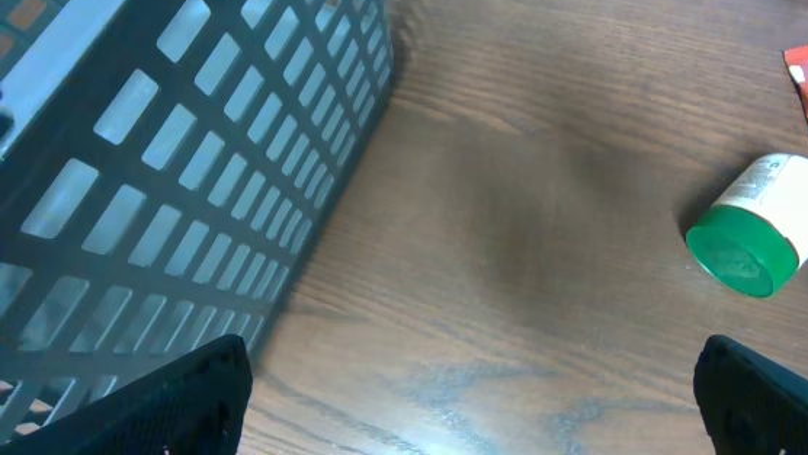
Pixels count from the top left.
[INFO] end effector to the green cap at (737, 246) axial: 18.6 centimetres
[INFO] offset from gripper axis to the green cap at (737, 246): right 17.3 centimetres and down 9.1 centimetres
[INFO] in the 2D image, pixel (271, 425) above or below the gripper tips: below
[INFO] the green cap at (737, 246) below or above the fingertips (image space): above
